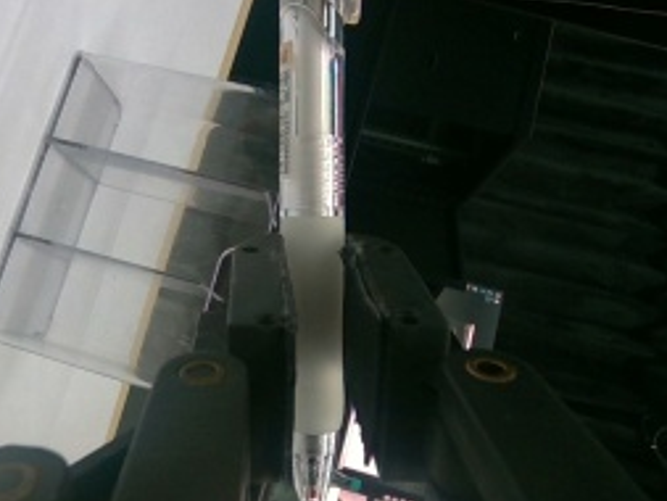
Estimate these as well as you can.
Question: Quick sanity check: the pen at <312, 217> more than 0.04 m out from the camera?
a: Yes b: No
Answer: a

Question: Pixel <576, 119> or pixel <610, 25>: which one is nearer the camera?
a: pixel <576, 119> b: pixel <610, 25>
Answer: b

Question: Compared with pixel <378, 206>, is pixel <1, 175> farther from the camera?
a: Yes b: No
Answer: b

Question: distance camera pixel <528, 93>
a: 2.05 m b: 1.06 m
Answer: a

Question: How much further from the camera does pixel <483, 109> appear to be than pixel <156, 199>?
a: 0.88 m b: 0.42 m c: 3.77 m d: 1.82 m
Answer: d

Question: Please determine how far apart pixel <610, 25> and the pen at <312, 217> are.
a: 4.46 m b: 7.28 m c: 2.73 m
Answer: c

